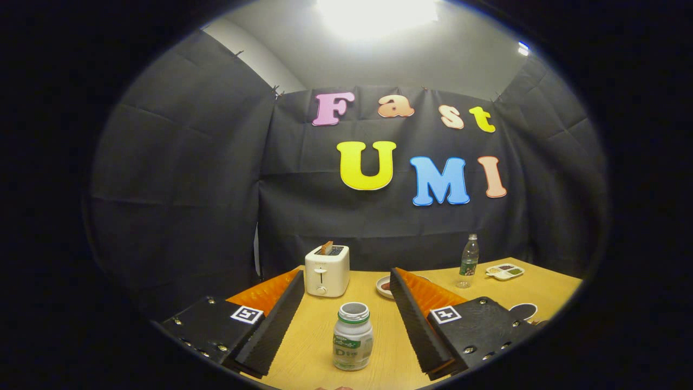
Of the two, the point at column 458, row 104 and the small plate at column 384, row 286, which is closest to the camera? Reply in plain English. The small plate at column 384, row 286 is nearer the lens.
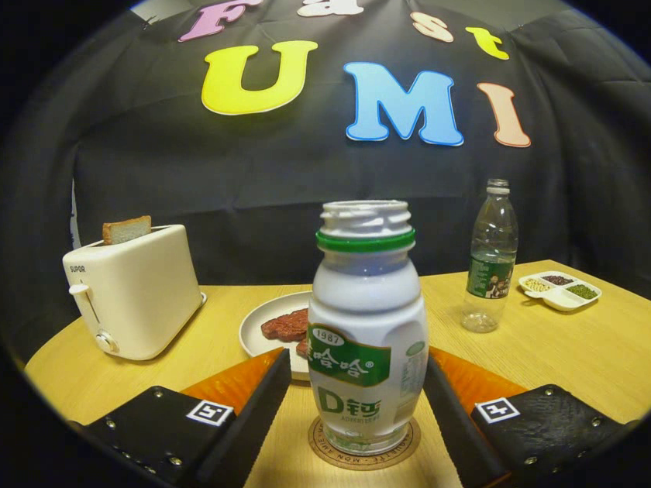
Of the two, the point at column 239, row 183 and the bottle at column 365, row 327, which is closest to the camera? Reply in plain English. The bottle at column 365, row 327 is nearer the lens.
